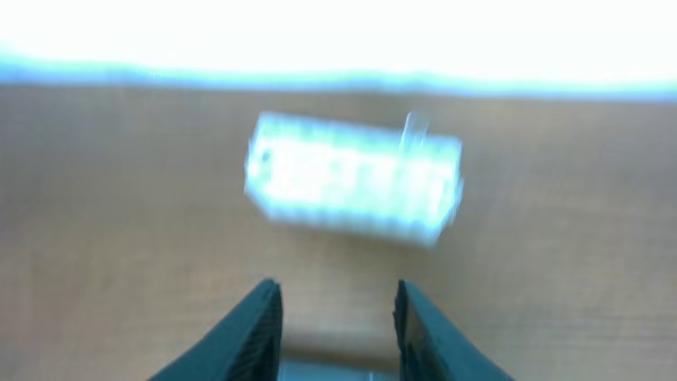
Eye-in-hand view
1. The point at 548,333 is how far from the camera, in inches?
12.4 in
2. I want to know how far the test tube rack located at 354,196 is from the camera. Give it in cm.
29.9 cm
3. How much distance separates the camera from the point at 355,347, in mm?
323 mm
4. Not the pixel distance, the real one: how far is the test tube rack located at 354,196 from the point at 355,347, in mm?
144 mm
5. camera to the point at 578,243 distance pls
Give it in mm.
344 mm
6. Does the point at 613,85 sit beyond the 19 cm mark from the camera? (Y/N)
Y
